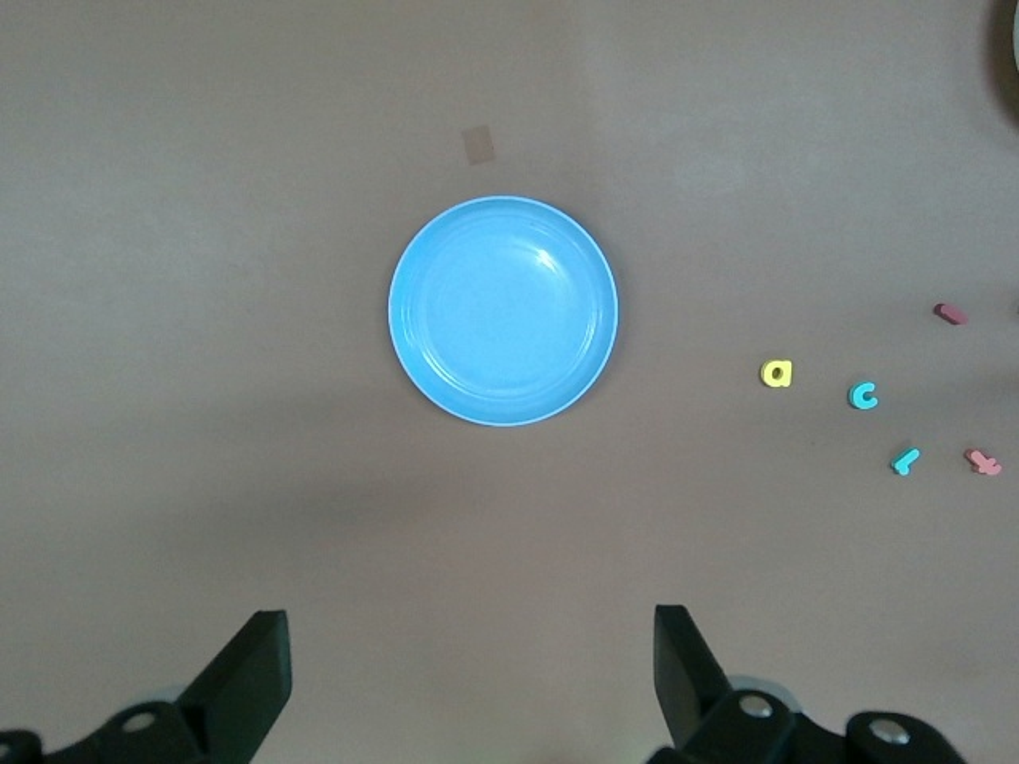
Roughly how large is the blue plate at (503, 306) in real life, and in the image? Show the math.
Real size ≈ 19.9 cm
Edges: (503, 196), (503, 425)
Size in the image = 425 - 196 = 229 px
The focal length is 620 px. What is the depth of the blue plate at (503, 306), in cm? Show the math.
Depth = focal length * real size / size in the image = 620 * 19.9 / 229 = 53.9 cm
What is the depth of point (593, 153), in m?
0.528
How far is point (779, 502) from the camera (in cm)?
59.1
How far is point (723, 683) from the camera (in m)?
0.116
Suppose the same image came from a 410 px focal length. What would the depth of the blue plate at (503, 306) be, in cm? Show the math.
Depth = focal length * real size / size in the image = 410 * 19.9 / 229 = 35.6 cm
